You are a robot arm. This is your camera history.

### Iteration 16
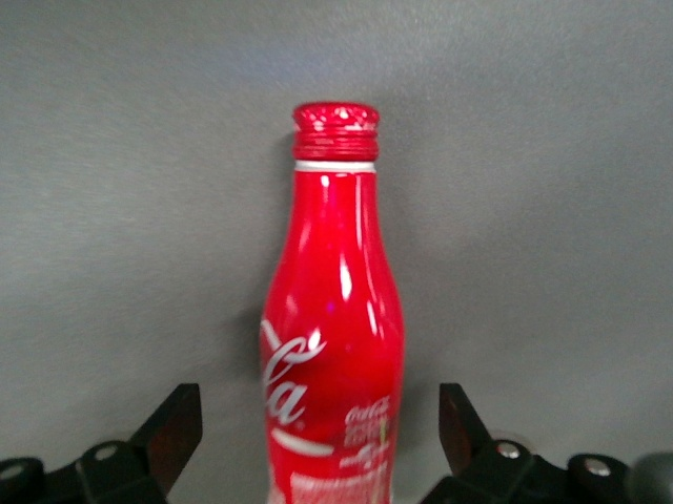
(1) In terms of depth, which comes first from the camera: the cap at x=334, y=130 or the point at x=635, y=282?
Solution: cap at x=334, y=130
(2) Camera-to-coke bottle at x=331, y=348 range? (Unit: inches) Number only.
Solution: 4.6

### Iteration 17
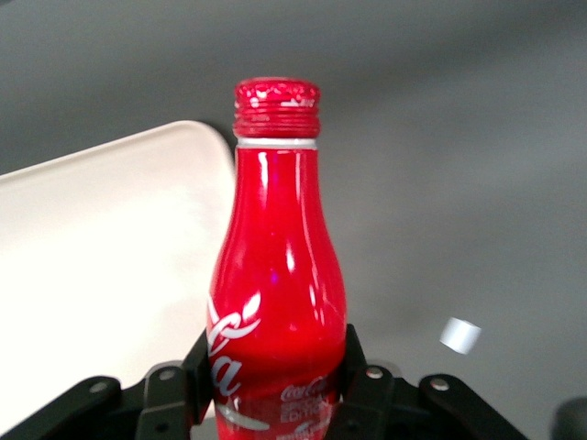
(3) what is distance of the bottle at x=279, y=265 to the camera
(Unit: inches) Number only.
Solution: 4.1
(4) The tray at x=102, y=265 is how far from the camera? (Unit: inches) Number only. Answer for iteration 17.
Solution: 12.2
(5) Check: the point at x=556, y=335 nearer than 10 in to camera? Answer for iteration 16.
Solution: yes
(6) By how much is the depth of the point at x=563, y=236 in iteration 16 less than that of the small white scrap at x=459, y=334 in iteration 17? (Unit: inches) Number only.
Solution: 5.9
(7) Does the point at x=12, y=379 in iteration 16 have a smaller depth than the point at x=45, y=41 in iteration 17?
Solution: yes
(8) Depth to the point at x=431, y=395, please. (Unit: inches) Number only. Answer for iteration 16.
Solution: 7.0
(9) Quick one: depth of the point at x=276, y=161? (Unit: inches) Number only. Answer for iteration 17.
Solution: 4.0
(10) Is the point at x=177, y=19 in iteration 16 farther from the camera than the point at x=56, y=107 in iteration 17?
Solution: no
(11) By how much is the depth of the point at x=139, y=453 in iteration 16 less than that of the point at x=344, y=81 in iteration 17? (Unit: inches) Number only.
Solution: 6.9
